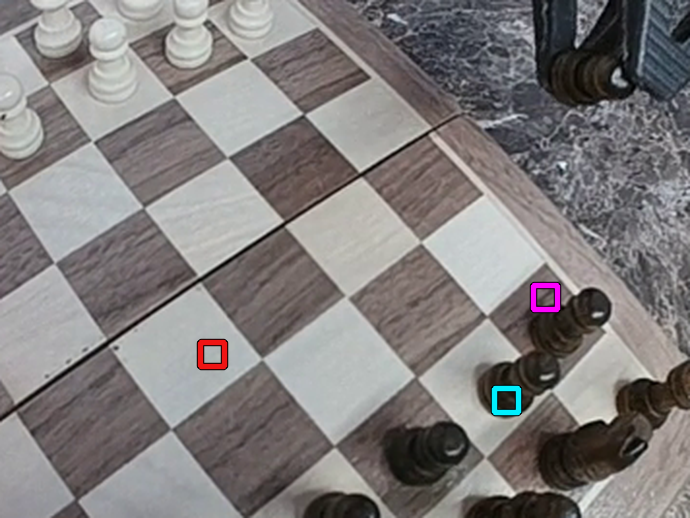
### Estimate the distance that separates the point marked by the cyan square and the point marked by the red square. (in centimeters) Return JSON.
{"estimate_cm": 8.0}

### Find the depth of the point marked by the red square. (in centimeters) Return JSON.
{"estimate_cm": 17.2}

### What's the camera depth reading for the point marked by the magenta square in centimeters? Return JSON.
{"estimate_cm": 20.3}

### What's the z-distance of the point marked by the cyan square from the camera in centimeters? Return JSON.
{"estimate_cm": 17.4}

